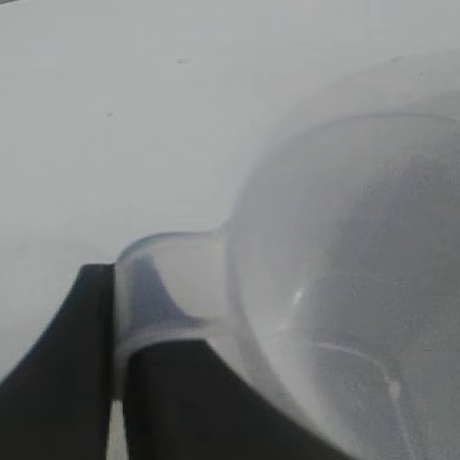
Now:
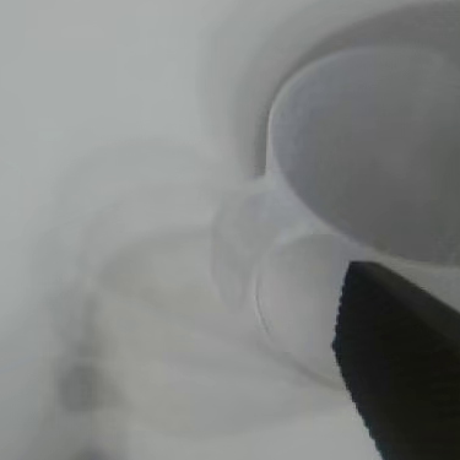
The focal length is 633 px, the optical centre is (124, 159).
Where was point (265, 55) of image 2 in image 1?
[321, 179]
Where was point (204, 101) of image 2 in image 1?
[248, 235]
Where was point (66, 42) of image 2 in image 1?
[96, 155]
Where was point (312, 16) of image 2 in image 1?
[376, 130]
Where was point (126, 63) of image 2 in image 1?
[161, 183]
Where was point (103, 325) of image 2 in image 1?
out of view
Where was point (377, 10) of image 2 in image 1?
[455, 124]
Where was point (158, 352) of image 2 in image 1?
out of view
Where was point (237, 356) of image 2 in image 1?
out of view
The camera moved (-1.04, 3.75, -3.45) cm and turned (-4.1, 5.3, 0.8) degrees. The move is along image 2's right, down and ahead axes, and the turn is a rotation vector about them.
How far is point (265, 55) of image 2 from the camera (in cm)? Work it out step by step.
Match in image 1: (321, 179)
Lens distortion: small
Without the rotation = (321, 179) rotated by (4.1, -5.3, -0.8) degrees = (258, 131)
Parallax in y = 131 - 55 = 76 px
Pixels from centre = 131 - 159 = -28 px
Depth = (focal length * move down - pixels from centre * move ahead) / parallax = (633 * 3.75 - (-28) * (-3.45)) / 76 = (2373.75 - 96.6) / 76 = 2277.15 / 76 = 30.0 cm
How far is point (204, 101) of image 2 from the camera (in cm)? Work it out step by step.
Match in image 1: (248, 235)
Lens distortion: small
Without the rotation = (248, 235) rotated by (4.1, -5.3, -0.8) degrees = (188, 187)
Parallax in y = 187 - 101 = 86 px
Pixels from centre = 187 - 159 = 28 px
Depth = (focal length * move down - pixels from centre * move ahead) / parallax = (633 * 3.75 - 28 * (-3.45)) / 86 = (2373.75 - (-96.6)) / 86 = 2470.35 / 86 = 28.7 cm
